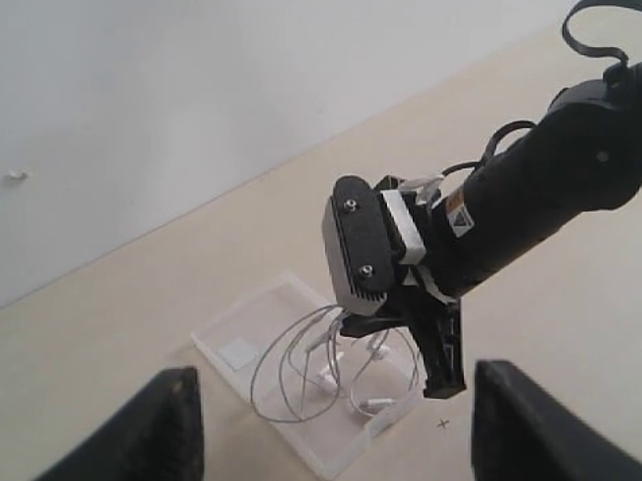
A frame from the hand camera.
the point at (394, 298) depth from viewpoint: 38.2 centimetres.
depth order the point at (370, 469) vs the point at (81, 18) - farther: The point at (81, 18).
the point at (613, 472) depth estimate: 7.9 centimetres.
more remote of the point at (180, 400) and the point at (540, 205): The point at (540, 205).
